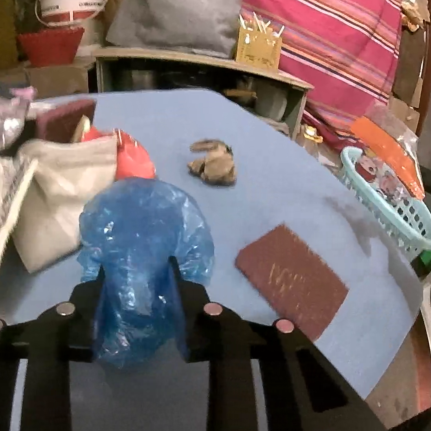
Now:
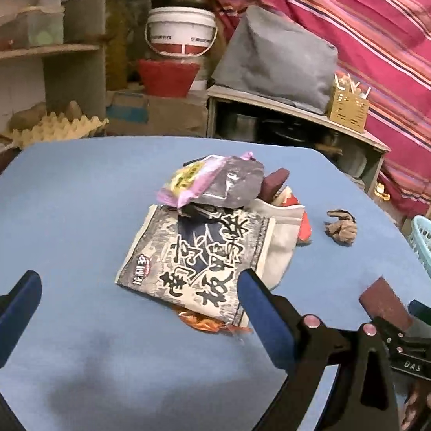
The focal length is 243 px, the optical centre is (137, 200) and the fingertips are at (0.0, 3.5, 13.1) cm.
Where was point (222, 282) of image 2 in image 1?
out of view
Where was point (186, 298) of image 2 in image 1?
out of view
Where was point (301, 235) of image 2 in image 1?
[134, 179]
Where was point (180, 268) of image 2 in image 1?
out of view
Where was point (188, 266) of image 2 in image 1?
out of view
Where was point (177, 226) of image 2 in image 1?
out of view
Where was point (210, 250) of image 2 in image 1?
out of view
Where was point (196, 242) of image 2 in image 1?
out of view
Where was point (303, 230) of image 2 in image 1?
[139, 172]
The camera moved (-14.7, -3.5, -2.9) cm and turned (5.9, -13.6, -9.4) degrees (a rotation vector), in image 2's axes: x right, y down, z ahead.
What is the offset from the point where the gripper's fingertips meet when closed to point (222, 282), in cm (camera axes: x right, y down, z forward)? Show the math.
Same point in image 1: out of view, so can't triangulate
Estimated depth ≈ 16.9 cm
Right of the camera ≈ 6.5 cm
Down from the camera ≈ 6.2 cm
Offset = (right, down, depth) - fingertips = (6.5, 6.2, 16.9) - (0.0, 3.5, 13.1) = (6.5, 2.7, 3.8) cm
If I closed now, would that point be between the fingertips? no
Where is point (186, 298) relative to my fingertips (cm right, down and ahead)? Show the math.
Same point in image 1: out of view, so can't triangulate
Estimated depth ≈ 17.1 cm
Right of the camera ≈ 3.7 cm
Down from the camera ≈ 7.4 cm
Offset = (right, down, depth) - fingertips = (3.7, 7.4, 17.1) - (0.0, 3.5, 13.1) = (3.7, 3.9, 4.0) cm
If I closed now, would that point be between the fingertips? no
